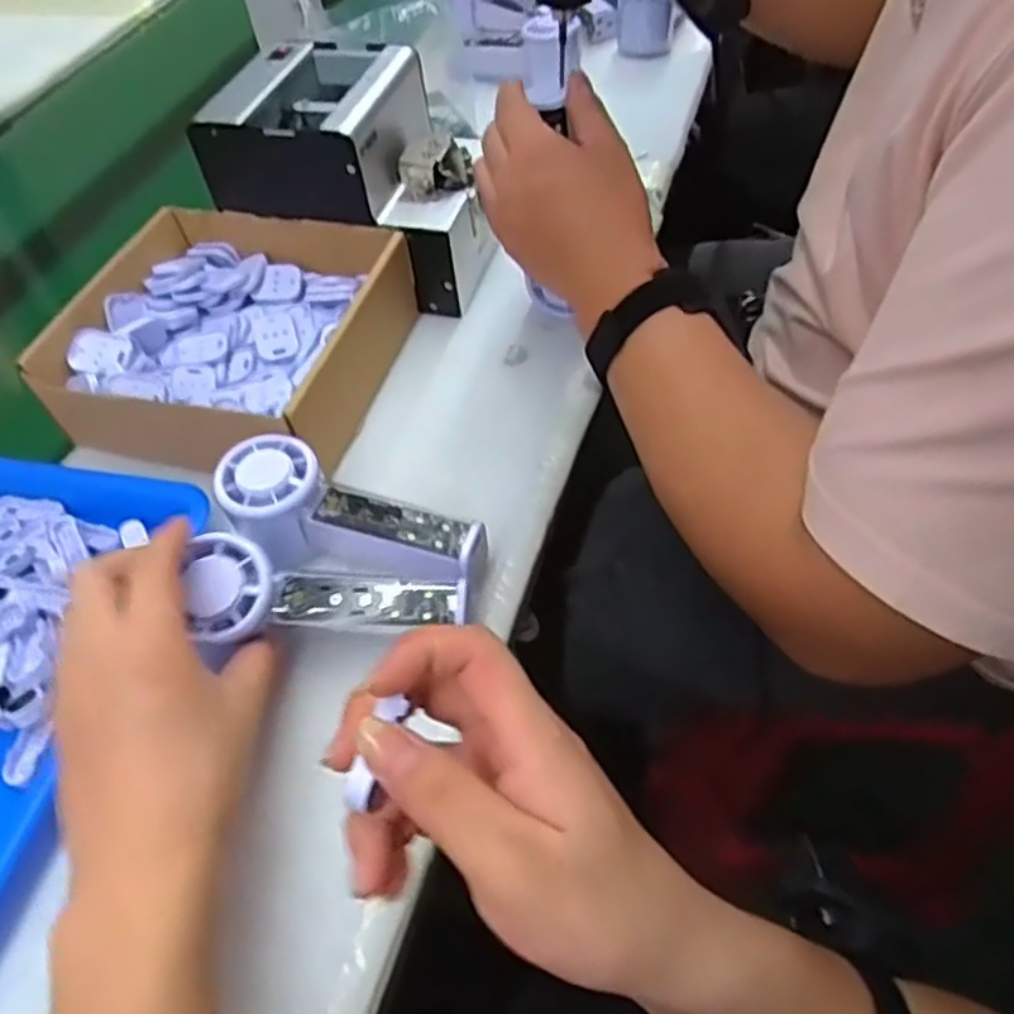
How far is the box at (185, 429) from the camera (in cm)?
54.8
